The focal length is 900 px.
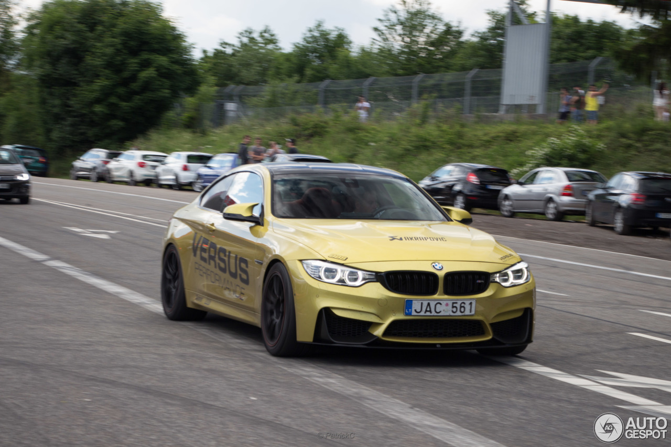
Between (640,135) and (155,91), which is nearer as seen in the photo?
(640,135)

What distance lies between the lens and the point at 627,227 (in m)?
20.4

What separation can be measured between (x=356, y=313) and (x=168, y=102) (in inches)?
2056

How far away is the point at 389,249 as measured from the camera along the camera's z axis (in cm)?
600

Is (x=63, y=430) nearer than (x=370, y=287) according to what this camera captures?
Yes

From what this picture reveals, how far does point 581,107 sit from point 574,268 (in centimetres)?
2087

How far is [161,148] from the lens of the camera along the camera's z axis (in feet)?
172

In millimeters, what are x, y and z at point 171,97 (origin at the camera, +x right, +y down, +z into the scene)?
(-10192, -7803, 56062)

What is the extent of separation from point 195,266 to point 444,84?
1275 inches

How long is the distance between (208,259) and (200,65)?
52.6 m

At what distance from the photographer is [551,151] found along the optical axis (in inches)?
1195

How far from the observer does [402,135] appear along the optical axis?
3862cm

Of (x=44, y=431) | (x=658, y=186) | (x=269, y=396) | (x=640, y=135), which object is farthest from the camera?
(x=640, y=135)

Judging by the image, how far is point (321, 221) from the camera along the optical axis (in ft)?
21.8

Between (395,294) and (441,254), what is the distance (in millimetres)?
450

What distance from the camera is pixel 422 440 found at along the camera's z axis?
14.0 ft

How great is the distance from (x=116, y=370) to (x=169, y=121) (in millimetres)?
52108

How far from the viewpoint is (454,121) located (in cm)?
3788

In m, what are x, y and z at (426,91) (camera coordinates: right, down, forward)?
(4.03, -5.80, 39.81)

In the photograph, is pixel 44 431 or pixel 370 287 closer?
pixel 44 431

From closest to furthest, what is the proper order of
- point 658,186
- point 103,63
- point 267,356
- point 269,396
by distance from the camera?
1. point 269,396
2. point 267,356
3. point 658,186
4. point 103,63

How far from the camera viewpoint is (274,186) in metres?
7.07

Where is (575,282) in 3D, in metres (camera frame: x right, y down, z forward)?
(3.17, 0.78, 11.95)
